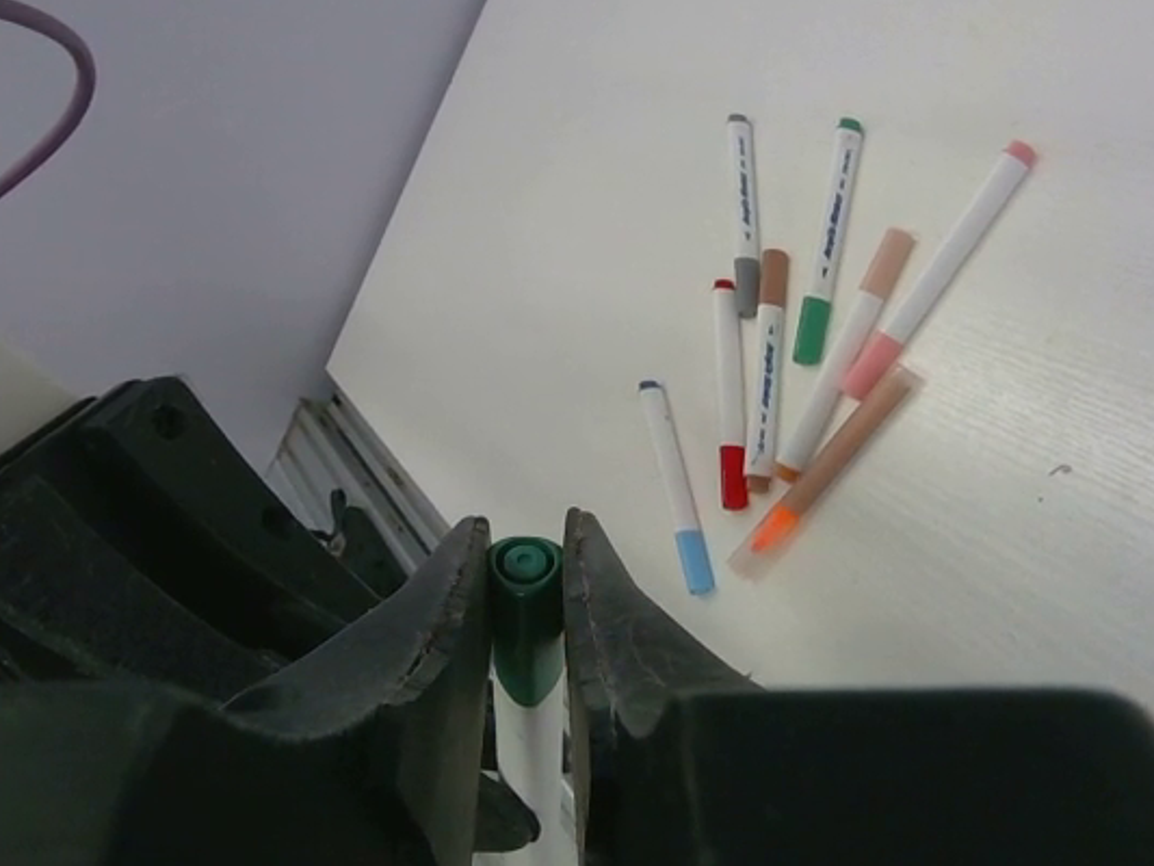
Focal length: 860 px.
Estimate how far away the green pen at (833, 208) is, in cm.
42.5
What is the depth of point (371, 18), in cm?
73.8
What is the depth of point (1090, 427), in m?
0.301
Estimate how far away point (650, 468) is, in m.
0.466
